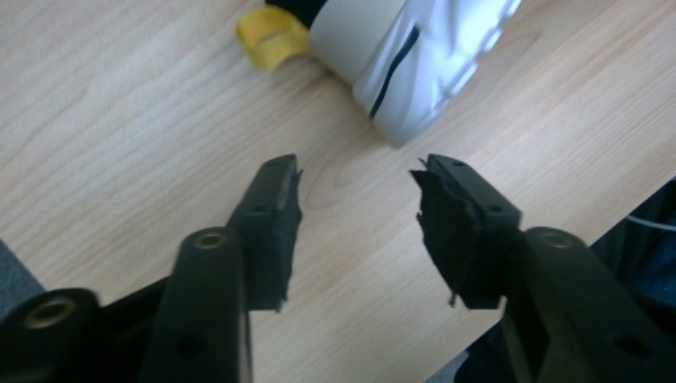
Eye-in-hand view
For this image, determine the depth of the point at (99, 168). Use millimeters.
194 millimeters
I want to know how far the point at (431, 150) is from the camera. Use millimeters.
205 millimeters
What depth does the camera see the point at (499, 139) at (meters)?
0.208 meters
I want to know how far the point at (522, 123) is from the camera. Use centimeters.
20.9 centimeters
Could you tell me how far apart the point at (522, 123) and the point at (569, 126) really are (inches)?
1.2 inches
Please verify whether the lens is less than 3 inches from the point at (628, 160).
no
